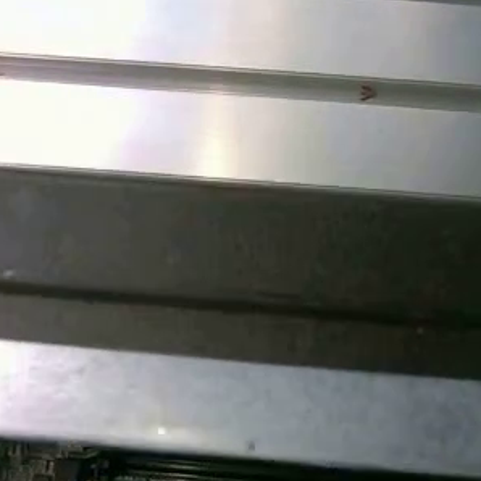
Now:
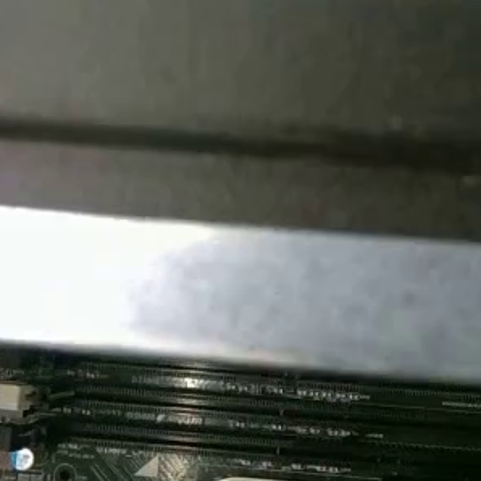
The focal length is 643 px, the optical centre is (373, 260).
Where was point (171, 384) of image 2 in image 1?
hidden
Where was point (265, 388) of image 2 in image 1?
hidden
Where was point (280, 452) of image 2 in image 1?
out of view
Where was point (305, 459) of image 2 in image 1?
out of view
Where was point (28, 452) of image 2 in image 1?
out of view
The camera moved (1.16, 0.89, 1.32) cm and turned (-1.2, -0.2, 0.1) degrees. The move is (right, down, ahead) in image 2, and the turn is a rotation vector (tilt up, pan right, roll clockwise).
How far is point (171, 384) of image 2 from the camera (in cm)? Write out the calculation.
Match in image 1: hidden, so can't triangulate
Depth by eye ≈ 17.2 cm
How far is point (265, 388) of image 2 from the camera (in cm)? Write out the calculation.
Match in image 1: hidden, so can't triangulate
Depth by eye ≈ 17.6 cm
